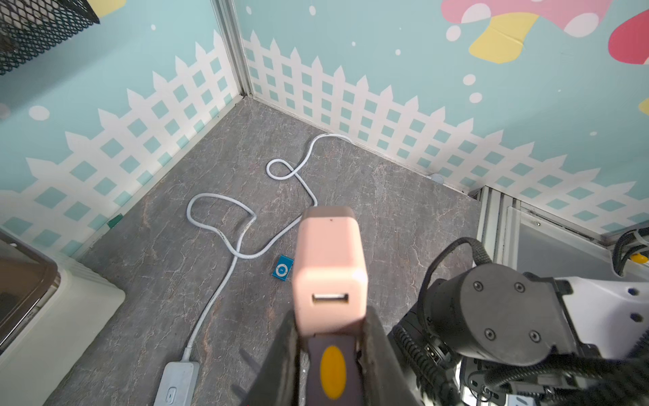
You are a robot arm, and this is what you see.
Could you check if the spot at (x=117, y=31) is closer to the camera than 18 cm? Return a boolean. False
For this image, determine the depth of the spot at (x=252, y=279). In cm, please. Depth: 44.0 cm.
Tell me: the spot at (x=466, y=341) or the spot at (x=170, y=219), which is nearer the camera? Should be the spot at (x=466, y=341).
